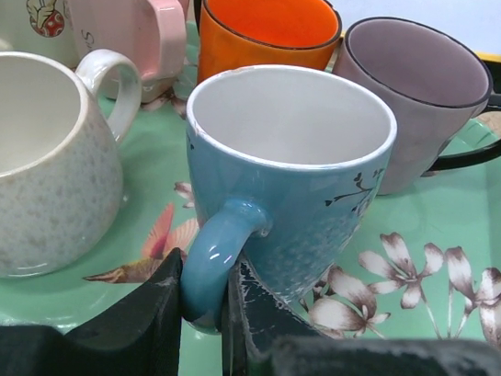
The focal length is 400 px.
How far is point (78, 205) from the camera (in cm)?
17.1
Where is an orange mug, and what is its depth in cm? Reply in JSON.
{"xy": [267, 23], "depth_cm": 28.6}
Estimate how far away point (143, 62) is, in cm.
25.2
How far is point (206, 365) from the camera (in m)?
0.194
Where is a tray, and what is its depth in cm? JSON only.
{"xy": [454, 213], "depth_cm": 27.8}
